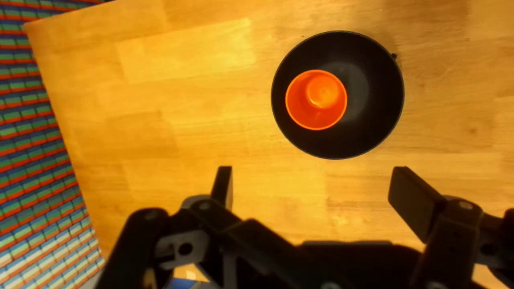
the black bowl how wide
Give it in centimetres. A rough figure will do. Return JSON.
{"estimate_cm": 17}

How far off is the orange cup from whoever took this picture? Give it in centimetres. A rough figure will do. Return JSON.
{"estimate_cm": 46}

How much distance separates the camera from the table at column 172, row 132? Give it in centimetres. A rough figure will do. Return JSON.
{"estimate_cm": 57}

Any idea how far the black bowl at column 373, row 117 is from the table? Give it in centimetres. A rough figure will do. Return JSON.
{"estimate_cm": 36}

